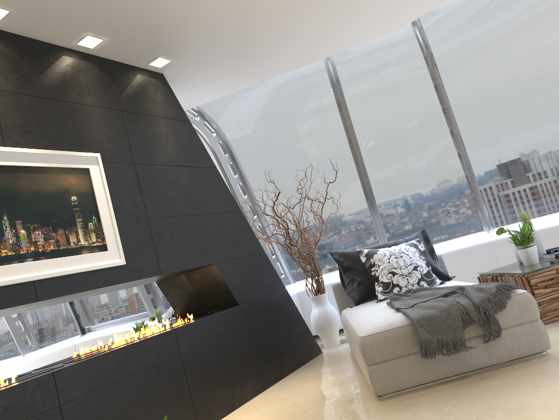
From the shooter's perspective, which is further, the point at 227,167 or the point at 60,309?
the point at 227,167

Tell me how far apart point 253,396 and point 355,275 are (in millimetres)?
1463

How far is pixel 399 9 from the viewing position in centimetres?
433

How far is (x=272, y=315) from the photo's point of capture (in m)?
4.58

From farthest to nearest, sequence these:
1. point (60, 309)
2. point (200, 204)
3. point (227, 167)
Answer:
point (227, 167) → point (200, 204) → point (60, 309)

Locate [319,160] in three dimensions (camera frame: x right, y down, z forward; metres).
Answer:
(0.52, -0.64, 6.26)

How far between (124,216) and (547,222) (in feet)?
14.6

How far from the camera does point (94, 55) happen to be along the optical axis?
368cm

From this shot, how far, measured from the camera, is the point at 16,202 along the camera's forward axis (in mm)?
2826

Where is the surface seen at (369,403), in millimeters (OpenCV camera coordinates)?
(570, 1229, 3074)

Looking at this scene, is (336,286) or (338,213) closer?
(336,286)

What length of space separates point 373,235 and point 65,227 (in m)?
4.23

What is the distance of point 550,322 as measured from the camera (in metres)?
3.79

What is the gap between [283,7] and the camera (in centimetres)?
376

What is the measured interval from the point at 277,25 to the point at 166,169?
1.51 m

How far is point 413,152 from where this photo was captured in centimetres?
607

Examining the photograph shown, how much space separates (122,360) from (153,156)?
5.25 feet

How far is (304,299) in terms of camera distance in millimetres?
6135

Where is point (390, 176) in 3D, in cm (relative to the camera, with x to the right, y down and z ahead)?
(142, -42, 618)

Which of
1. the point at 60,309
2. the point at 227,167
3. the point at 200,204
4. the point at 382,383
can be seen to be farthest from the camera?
the point at 227,167

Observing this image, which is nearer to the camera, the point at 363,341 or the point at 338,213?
the point at 363,341

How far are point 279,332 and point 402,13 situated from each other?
3167mm

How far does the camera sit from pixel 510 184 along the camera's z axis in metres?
5.79
